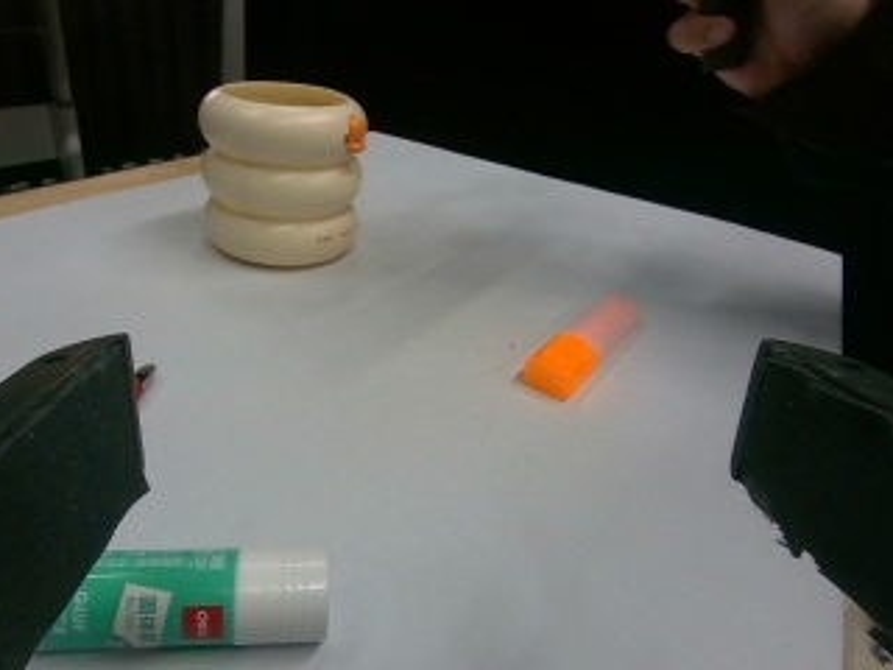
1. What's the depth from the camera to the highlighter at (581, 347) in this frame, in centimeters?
30.9 centimeters.
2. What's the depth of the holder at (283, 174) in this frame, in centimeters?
35.8 centimeters.
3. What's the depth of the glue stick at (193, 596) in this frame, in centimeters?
16.0 centimeters.
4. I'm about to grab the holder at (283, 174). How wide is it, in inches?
3.9 inches.
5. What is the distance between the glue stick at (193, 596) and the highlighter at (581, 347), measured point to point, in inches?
8.7 inches.
